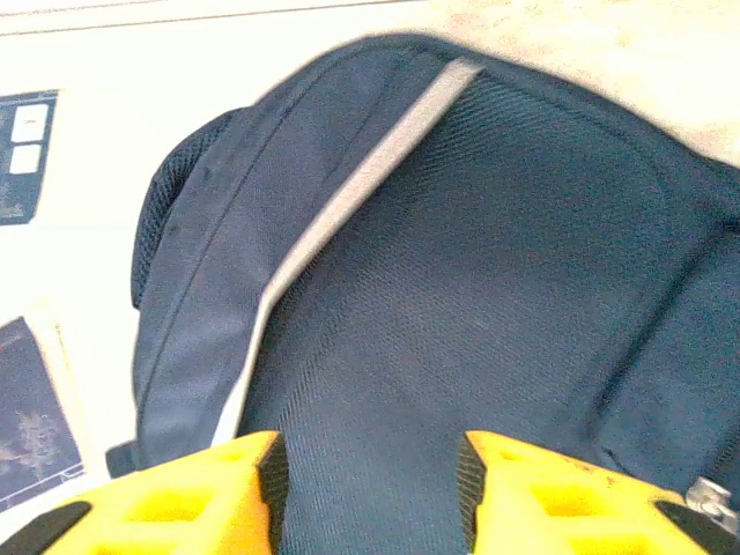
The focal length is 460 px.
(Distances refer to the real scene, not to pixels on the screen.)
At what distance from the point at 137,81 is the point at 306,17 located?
0.16 m

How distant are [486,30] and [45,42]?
40.4 centimetres

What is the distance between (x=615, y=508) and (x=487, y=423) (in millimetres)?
153

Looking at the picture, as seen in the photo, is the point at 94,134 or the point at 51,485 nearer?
the point at 51,485

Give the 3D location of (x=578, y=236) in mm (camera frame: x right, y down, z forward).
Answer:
(100, -22, 217)

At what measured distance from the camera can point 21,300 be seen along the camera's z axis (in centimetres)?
38.0

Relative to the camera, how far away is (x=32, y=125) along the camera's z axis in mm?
397

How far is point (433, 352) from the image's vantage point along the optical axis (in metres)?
0.22

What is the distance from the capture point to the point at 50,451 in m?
0.34

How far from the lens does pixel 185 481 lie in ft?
0.23

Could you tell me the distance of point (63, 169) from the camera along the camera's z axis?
0.39m

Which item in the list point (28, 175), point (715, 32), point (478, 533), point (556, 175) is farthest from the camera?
point (28, 175)

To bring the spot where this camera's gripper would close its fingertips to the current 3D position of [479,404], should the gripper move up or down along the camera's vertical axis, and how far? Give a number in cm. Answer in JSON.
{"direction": "down", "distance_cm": 2.2}

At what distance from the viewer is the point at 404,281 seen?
0.23 metres

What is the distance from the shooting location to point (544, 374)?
0.687 ft

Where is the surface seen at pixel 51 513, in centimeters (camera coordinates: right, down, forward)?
(-4.4, 3.2, 6.2)

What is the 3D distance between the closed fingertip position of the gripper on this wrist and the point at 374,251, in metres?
0.15

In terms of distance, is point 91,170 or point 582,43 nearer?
point 582,43

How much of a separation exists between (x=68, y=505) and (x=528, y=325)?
0.627 feet

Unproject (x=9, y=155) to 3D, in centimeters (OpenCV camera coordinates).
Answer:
(-31.7, -11.2, 39.6)

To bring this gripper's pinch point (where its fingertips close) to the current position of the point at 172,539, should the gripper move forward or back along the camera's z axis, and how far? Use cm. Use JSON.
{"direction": "back", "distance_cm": 3.6}

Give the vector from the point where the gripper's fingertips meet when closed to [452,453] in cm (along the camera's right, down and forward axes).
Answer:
(3.8, 4.6, 12.1)

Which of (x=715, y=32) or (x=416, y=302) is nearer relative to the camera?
(x=416, y=302)

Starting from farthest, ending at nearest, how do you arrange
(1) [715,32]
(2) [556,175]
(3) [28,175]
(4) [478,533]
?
1. (3) [28,175]
2. (1) [715,32]
3. (2) [556,175]
4. (4) [478,533]

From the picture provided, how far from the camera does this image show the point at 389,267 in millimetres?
230

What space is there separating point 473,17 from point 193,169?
0.24 meters

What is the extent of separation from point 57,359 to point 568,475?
15.68 inches
